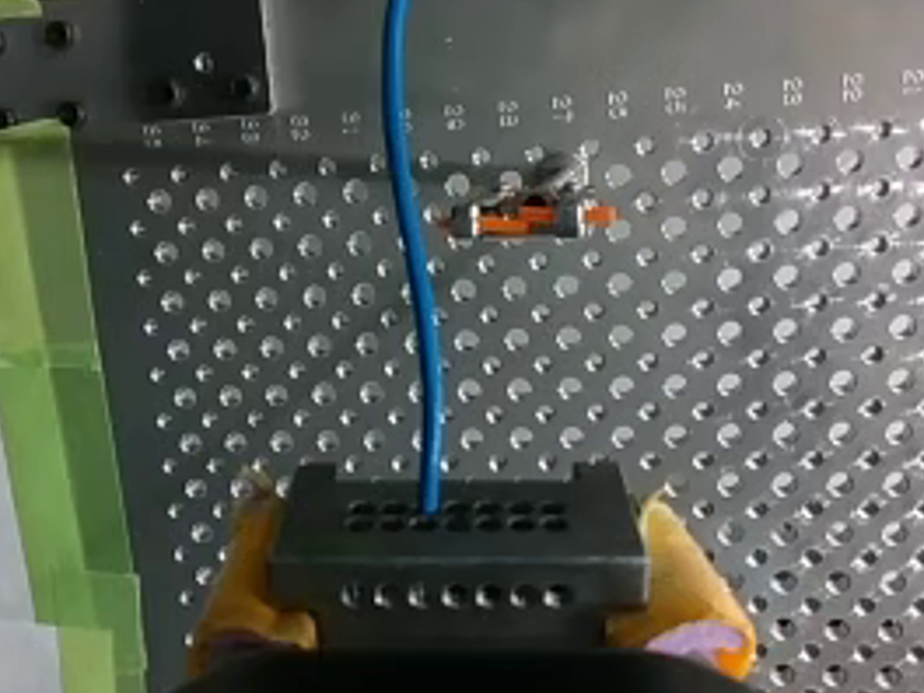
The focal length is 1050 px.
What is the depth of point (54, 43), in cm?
41.0
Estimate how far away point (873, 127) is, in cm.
37.1
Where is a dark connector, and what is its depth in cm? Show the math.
Location: (463, 586)
Edges: (271, 554), (642, 554)
Apparent size = 642 - 271 = 371 px
Actual size: about 4.1 cm
Depth = focal length * actual size / apparent size = 1050 * 4.1 / 371 = 11.6 cm
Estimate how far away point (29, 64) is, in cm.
41.4
